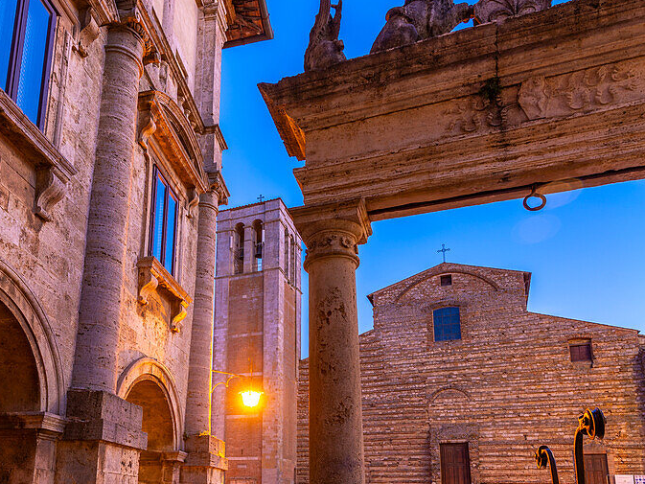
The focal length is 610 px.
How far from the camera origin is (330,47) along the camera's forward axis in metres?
5.68

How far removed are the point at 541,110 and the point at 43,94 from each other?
5.02 meters

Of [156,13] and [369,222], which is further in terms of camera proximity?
[156,13]

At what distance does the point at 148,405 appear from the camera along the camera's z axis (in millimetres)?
9533

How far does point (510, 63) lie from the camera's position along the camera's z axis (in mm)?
5237

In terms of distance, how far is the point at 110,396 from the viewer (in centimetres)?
650

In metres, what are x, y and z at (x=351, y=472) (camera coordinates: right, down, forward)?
(0.21, 1.74, 4.62)

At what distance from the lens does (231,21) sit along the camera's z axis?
50.2 feet

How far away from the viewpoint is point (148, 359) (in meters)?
8.55

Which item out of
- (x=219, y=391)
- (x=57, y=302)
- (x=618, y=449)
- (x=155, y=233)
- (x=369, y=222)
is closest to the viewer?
(x=369, y=222)

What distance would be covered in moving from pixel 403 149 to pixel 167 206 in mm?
5936

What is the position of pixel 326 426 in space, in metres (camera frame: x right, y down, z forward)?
(0.02, 1.43, 4.72)

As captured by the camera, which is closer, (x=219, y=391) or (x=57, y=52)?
(x=57, y=52)

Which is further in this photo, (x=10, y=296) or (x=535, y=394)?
(x=535, y=394)

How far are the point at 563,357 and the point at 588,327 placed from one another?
1780 mm

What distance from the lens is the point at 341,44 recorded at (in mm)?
5839

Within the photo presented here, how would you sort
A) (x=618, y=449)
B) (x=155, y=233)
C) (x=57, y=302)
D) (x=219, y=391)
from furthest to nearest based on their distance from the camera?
(x=618, y=449), (x=219, y=391), (x=155, y=233), (x=57, y=302)

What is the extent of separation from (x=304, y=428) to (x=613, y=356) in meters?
14.4

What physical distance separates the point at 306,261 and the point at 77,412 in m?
3.15

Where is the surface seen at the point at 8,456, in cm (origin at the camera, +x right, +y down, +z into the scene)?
(-317, 217, 576)

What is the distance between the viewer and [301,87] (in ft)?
18.3

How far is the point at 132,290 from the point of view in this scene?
8408 millimetres

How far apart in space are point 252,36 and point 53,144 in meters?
10.2
